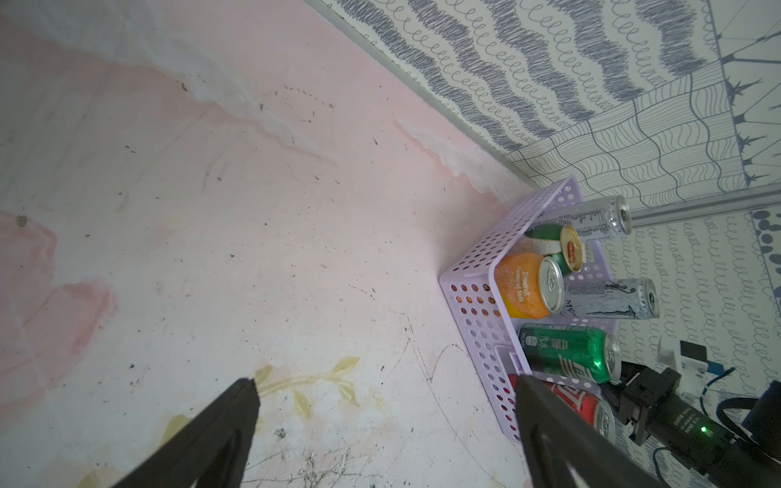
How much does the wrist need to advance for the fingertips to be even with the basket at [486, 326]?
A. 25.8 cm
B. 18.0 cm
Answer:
B
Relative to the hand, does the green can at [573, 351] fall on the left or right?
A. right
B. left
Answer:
A
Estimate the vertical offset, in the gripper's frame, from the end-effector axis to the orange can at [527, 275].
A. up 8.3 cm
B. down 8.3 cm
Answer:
B
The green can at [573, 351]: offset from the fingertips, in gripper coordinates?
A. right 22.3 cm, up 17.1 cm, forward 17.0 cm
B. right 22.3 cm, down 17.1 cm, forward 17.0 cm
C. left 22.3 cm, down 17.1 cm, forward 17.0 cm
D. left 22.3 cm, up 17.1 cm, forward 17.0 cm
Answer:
B
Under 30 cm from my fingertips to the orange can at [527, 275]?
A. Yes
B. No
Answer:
A
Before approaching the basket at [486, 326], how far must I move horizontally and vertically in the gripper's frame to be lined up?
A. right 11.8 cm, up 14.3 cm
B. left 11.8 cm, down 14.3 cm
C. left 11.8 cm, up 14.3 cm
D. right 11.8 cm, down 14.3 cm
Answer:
D
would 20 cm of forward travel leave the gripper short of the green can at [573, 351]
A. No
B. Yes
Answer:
A
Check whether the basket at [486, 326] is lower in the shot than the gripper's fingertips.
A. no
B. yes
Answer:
A
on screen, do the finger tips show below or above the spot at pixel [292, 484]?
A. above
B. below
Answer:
A
